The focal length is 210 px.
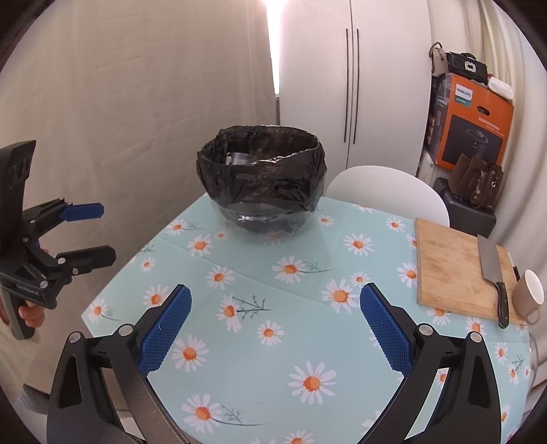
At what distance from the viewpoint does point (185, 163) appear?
0.761 m

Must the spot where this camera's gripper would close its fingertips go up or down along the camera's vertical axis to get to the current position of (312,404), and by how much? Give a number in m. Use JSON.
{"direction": "down", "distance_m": 0.198}

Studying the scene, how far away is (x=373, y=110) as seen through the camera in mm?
1055

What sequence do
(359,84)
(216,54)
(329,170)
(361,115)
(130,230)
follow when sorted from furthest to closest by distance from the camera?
(329,170) > (361,115) > (359,84) > (216,54) > (130,230)

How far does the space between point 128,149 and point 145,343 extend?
2.198ft

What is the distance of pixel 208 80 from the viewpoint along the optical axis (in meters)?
0.696

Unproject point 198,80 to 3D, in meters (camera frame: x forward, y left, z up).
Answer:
(0.655, 0.298, 0.590)

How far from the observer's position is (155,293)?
34.8cm

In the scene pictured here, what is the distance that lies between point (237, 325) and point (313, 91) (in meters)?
1.371

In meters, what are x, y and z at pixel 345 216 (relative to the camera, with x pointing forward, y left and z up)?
(0.496, -0.179, 0.026)

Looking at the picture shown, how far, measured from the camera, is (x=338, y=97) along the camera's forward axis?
3.605 ft

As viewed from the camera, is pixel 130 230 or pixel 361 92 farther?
pixel 361 92

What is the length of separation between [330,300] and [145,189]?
2.163 ft

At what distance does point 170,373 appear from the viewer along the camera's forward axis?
0.766ft

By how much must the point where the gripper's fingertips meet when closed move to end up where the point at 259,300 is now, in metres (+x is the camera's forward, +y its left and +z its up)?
(0.209, 0.022, -0.086)

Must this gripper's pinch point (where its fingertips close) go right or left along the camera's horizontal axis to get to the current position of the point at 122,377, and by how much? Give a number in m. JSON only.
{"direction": "left", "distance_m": 0.047}

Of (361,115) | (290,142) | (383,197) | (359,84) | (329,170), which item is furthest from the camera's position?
(329,170)

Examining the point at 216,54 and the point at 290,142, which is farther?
the point at 216,54

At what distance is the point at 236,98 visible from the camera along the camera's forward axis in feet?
2.944

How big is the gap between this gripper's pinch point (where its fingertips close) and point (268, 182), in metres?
0.207

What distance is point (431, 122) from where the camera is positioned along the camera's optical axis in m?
0.910

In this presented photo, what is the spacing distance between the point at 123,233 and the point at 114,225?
48 millimetres

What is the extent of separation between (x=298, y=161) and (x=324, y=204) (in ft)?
0.820

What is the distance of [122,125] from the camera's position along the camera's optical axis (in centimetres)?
46.1

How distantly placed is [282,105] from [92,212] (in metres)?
1.417

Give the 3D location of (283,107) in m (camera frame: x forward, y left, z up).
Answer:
(1.301, -0.078, 0.833)

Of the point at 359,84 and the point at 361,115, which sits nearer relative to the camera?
the point at 359,84
